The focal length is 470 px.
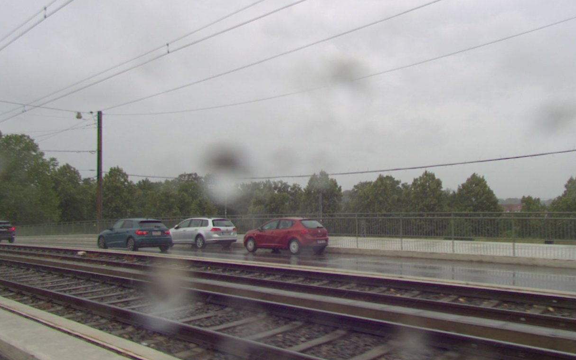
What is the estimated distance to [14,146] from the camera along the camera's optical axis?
68108 mm

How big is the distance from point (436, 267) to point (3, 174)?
68.1m

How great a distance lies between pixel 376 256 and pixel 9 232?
27.2 meters

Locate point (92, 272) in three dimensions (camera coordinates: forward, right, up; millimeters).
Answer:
(11118, -4534, -2099)

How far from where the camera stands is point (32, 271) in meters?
12.0

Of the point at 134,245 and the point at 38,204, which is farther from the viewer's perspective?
the point at 38,204

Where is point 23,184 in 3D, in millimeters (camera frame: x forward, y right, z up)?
(70716, -38746, -627)

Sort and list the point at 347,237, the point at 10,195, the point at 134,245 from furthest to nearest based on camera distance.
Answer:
the point at 10,195
the point at 347,237
the point at 134,245

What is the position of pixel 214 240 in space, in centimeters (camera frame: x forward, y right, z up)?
(2187, -335, -273)

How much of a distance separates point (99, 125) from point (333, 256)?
33.7m

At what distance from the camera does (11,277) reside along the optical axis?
1099 cm

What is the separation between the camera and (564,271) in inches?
534

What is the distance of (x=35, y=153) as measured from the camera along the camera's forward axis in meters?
70.8

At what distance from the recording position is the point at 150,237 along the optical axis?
18904 mm

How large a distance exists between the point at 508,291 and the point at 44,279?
1647 cm

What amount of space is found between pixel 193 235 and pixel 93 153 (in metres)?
26.5

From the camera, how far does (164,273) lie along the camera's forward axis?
10.8 meters

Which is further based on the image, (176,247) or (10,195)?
(10,195)

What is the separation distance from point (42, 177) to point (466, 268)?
67.6 meters

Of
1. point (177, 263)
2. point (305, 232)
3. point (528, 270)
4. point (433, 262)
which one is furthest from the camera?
point (305, 232)

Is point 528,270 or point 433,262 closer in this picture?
point 528,270

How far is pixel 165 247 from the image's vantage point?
19.0 m

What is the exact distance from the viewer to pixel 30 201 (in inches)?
2573
